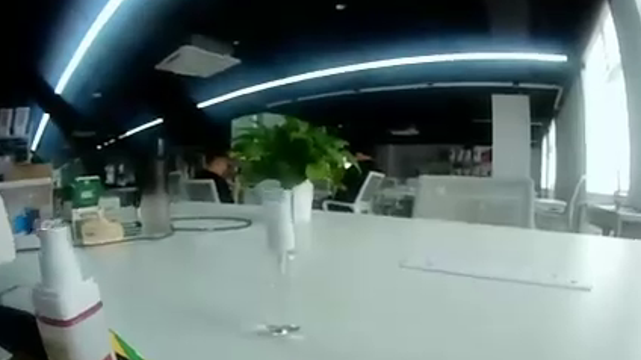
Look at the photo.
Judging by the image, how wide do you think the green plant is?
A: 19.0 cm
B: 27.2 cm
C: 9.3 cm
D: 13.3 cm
A

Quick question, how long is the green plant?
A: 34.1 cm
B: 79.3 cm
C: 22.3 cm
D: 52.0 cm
A

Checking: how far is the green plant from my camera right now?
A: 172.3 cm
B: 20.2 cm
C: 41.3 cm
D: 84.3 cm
D

